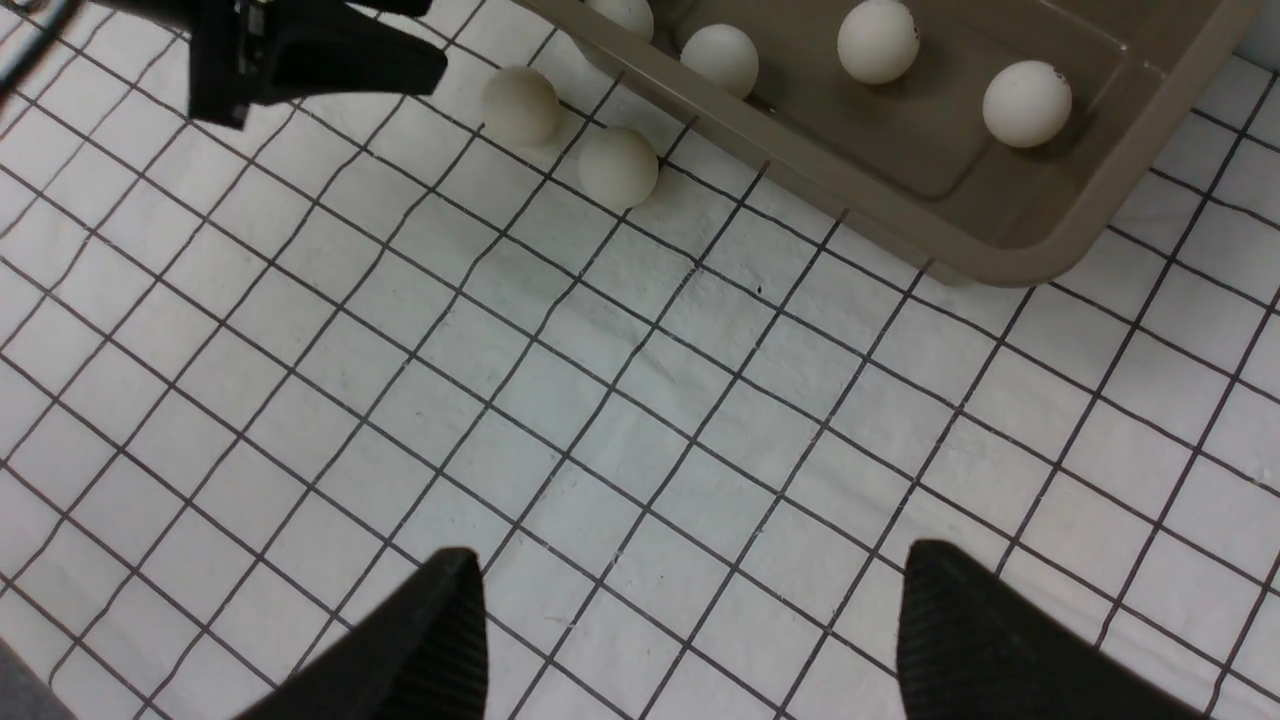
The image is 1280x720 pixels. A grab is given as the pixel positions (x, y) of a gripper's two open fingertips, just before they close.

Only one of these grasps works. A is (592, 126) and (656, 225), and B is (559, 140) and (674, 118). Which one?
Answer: A

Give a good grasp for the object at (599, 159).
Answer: [[562, 190], [678, 160]]

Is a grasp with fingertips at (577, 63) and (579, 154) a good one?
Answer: No

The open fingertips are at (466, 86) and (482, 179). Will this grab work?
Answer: No

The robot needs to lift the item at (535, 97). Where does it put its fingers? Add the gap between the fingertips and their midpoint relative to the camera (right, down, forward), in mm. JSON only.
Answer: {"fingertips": [[463, 112], [583, 117]], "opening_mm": 64, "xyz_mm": [-72, -137, 477]}

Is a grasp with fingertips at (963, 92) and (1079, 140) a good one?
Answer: Yes

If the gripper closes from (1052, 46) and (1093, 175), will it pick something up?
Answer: No

